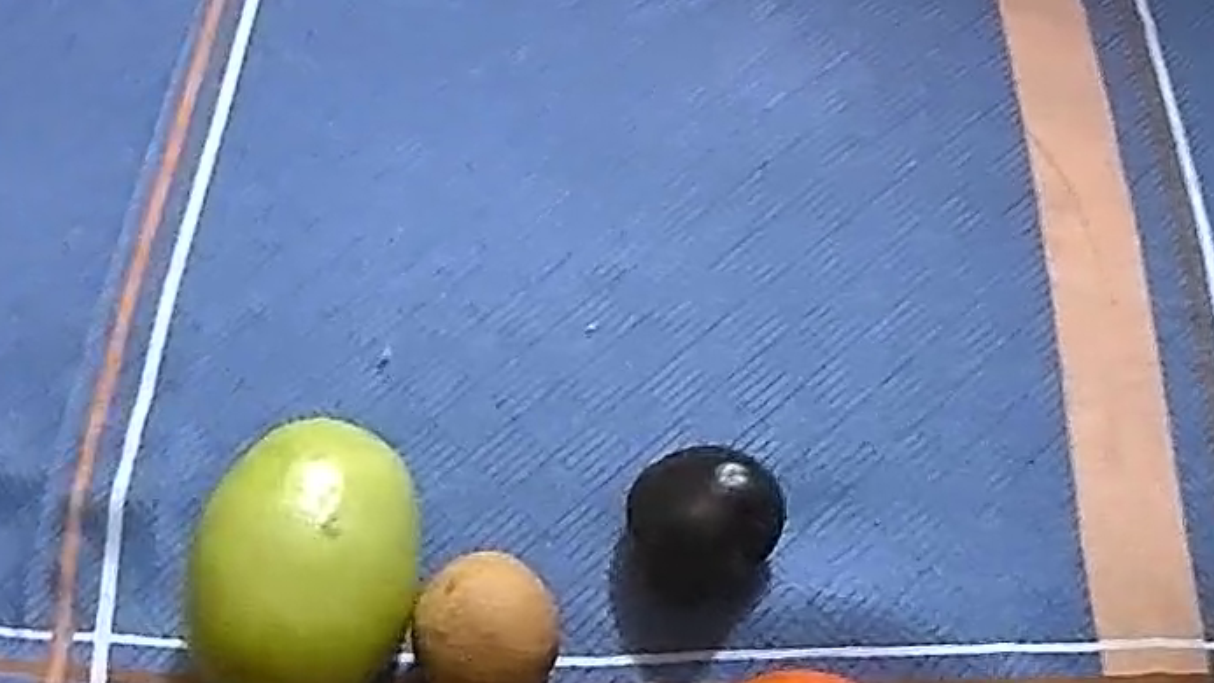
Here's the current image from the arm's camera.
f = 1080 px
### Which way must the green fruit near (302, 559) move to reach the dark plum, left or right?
right

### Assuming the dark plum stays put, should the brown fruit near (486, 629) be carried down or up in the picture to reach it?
up

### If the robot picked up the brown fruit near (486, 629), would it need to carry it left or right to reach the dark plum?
right

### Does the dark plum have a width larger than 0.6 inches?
Yes

